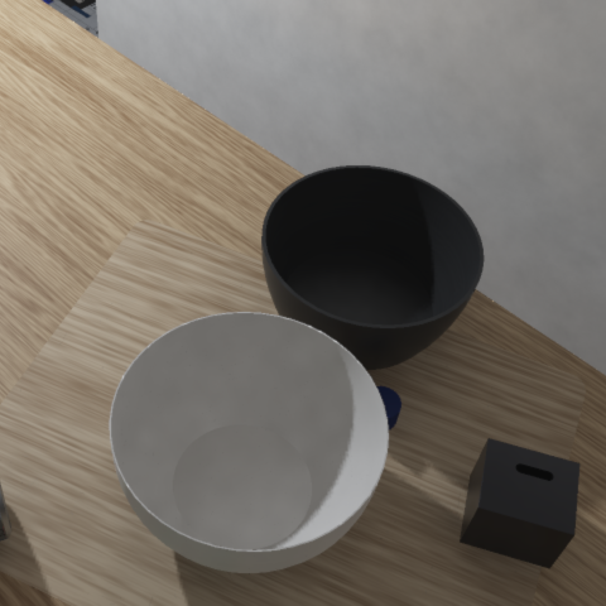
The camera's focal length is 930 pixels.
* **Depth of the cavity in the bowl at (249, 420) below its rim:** 104 mm
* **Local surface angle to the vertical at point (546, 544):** 0 degrees
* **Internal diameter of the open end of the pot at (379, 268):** 201 mm
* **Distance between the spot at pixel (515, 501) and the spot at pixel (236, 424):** 250 mm
